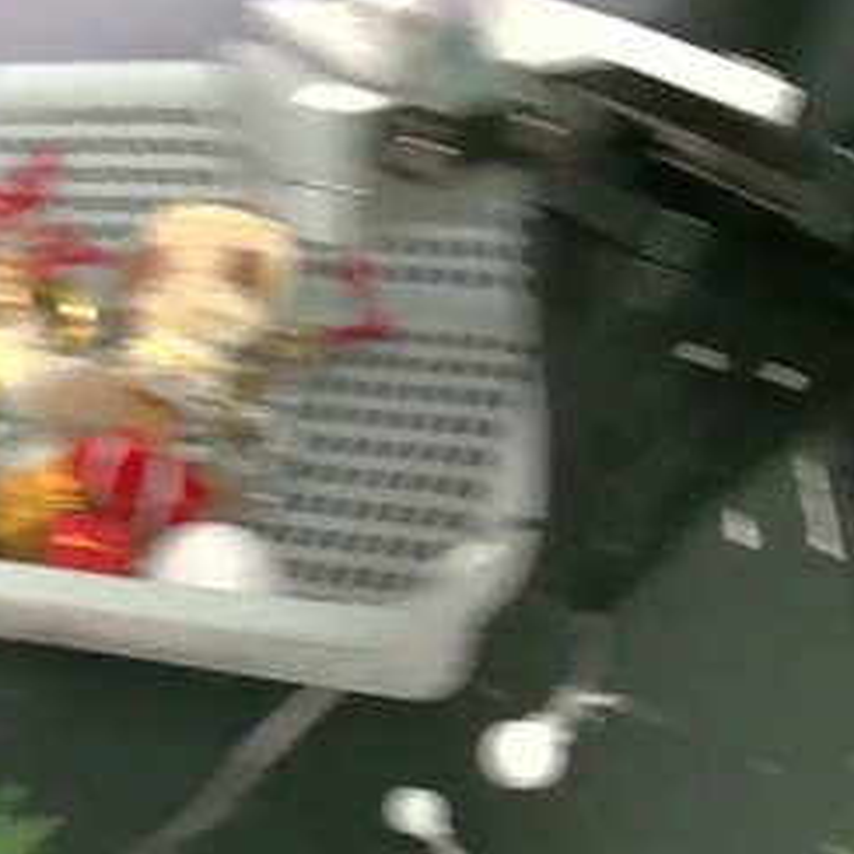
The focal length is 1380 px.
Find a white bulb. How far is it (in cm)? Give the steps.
Position in the image: (523, 750)
Edges: (477, 754), (565, 754)
Size in the image = 565 − 477 = 88 px
True size ≈ 3.0 cm
Depth = focal length × true size ÷ size in the image = 1380 × 3.0 ÷ 88 = 47.0 cm
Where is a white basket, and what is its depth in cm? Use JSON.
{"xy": [414, 432], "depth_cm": 56.6}
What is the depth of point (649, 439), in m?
0.254
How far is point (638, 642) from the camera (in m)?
0.492
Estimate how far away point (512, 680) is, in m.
0.492
